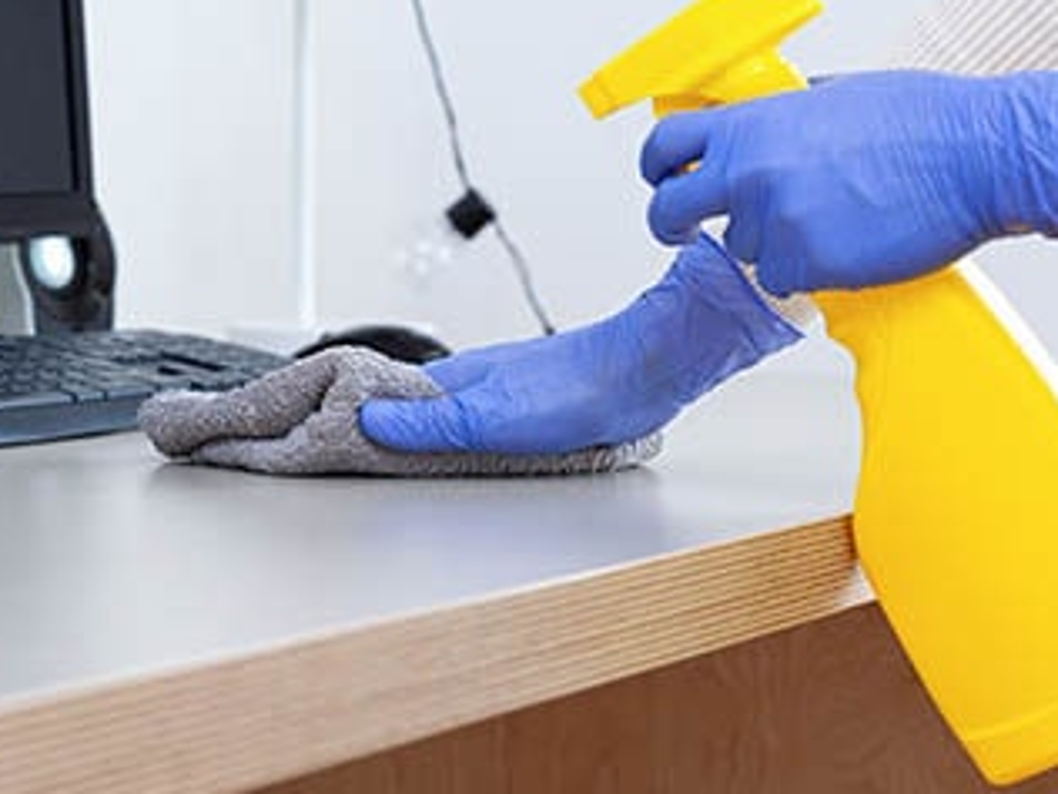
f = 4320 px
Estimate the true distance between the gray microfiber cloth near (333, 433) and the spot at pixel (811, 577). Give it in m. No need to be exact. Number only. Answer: 0.2
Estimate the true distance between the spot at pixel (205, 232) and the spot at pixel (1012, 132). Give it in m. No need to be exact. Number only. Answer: 1.2
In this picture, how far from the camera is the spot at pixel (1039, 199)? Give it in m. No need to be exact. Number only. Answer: 1.8
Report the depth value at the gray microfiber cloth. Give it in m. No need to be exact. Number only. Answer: 1.9
